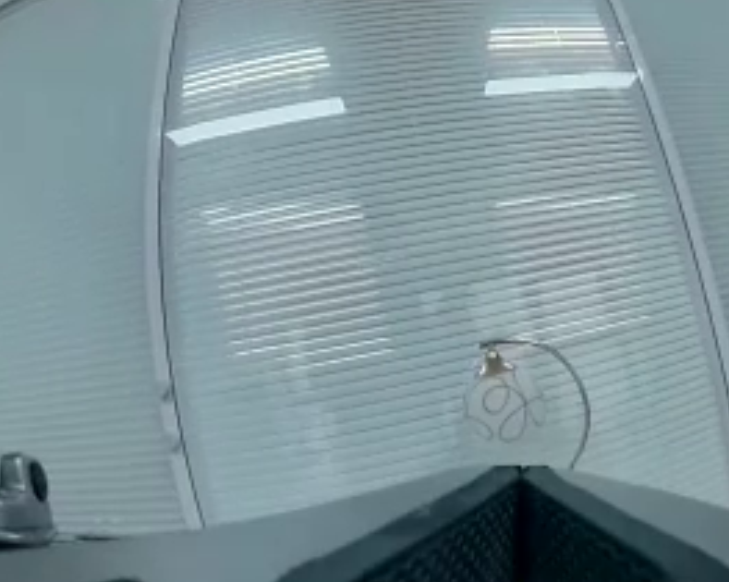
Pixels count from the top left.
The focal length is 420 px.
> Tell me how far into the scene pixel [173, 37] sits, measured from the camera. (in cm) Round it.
98
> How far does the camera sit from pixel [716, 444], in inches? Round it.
25
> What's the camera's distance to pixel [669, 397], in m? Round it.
0.67
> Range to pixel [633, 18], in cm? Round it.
78
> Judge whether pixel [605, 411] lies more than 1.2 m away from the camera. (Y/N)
N
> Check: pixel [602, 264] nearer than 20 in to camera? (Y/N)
N
